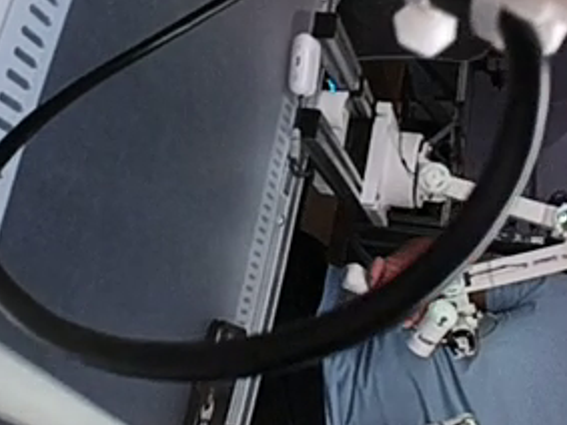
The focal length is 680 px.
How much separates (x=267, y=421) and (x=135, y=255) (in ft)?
1.57

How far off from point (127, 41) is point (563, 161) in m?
3.59

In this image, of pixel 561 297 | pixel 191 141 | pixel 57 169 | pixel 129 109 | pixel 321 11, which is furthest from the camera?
pixel 561 297

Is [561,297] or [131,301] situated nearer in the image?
[131,301]

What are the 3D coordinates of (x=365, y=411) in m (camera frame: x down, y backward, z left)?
(0.289, -0.961, -0.121)

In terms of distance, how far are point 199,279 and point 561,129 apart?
3.54m

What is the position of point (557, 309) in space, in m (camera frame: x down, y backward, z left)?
(0.152, -0.964, -0.408)

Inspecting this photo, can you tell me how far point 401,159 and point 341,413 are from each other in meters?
0.38

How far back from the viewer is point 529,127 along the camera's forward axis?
3.03 inches

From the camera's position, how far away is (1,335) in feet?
1.00

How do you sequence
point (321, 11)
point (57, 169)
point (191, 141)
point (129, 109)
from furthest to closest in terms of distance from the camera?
point (321, 11), point (191, 141), point (129, 109), point (57, 169)

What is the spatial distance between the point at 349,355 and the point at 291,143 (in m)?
0.42

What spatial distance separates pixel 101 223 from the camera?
0.37 metres

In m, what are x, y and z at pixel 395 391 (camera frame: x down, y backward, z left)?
(0.258, -0.955, -0.162)

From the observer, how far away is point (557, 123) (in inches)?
142.24

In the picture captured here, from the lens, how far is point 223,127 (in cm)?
51.0

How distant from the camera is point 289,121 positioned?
658mm

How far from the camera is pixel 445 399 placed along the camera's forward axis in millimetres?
938

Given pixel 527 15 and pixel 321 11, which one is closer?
pixel 527 15

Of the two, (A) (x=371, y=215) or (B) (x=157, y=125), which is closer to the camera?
(B) (x=157, y=125)

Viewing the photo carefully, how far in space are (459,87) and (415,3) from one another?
3.36m

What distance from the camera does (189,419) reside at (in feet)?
1.72

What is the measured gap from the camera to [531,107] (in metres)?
0.08
